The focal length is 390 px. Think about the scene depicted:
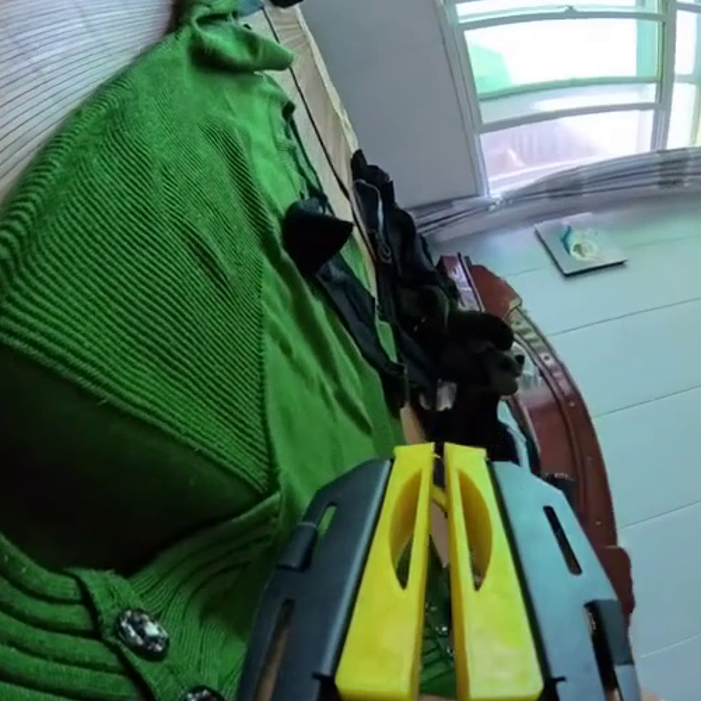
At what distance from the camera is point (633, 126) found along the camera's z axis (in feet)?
8.584

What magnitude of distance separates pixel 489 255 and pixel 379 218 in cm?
230.9

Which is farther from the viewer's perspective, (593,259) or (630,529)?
(593,259)

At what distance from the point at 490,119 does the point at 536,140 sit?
0.437 m

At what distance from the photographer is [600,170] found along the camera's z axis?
9.166ft

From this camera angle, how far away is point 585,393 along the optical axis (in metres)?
2.125

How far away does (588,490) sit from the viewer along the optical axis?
1693 millimetres

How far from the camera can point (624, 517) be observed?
158.8 cm

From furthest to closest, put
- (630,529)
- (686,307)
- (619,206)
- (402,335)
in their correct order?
(619,206) > (686,307) > (630,529) > (402,335)

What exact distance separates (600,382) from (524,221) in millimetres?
1720

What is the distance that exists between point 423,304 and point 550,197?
8.746 feet

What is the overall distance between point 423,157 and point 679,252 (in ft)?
7.005

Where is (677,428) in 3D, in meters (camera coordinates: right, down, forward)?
(1.865, 0.344, 1.715)

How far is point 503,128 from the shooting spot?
2765 millimetres

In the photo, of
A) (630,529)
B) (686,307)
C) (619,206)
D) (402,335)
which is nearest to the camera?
(402,335)

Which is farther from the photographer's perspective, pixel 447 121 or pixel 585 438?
pixel 447 121

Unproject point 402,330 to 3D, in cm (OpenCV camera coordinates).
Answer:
(13.5, -5.4, 105.2)

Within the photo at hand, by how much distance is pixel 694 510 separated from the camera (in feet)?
4.631

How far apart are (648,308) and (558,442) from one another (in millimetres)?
1303

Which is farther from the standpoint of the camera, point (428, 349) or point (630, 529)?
point (630, 529)

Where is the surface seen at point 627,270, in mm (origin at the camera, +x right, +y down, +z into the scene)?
(2028, -734, 2534)

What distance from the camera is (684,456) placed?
1.605 m

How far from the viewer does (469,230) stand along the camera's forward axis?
3.304 m
